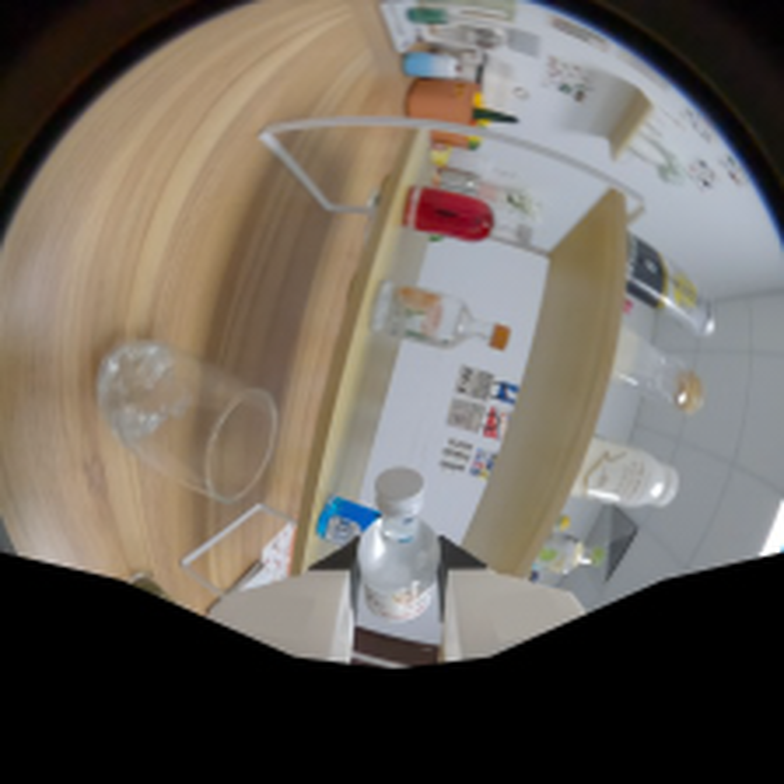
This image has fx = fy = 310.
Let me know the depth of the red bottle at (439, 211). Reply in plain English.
Approximately 0.194 metres.
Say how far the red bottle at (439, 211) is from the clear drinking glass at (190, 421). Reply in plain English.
Close to 0.207 metres.
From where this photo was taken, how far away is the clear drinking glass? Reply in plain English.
Roughly 0.113 metres from the viewpoint.
